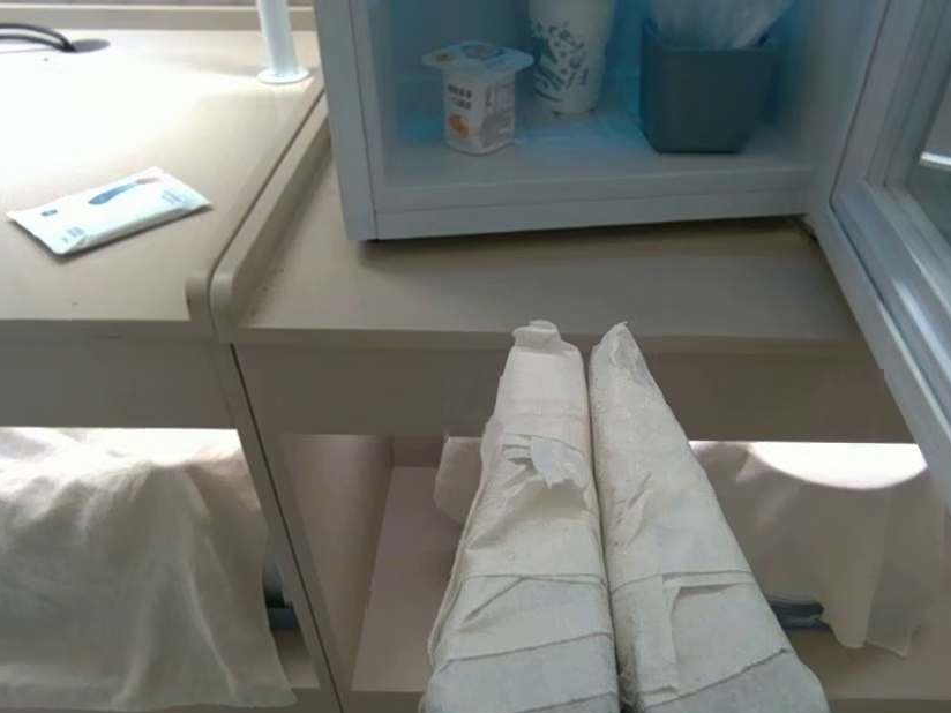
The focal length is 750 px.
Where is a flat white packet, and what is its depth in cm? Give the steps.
Pixel: (107, 210)
Endpoints: (31, 236), (190, 187)
Apparent size = sqrt((190 - 31)^2 + (236 - 187)^2) = 166 px
Real size: about 12.2 cm
Depth = focal length * real size / apparent size = 750 * 12.2 / 166 = 55.1 cm
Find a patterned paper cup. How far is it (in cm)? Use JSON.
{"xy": [570, 52], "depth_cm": 57.6}
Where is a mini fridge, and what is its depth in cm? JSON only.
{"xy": [353, 140], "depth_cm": 48.8}
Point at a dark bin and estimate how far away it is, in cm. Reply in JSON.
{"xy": [706, 97], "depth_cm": 52.3}
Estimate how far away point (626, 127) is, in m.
0.588
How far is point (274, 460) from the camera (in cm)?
58.5
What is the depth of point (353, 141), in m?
0.488
